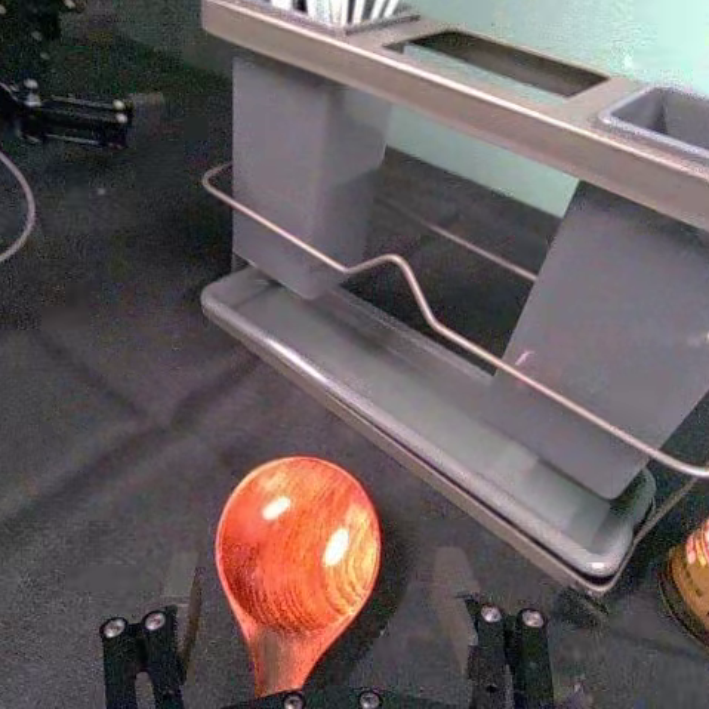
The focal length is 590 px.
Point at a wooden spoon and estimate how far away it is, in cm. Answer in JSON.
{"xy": [299, 527], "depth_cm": 21.6}
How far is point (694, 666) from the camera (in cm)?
21.1
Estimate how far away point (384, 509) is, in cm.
24.9
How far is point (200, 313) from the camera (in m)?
0.330
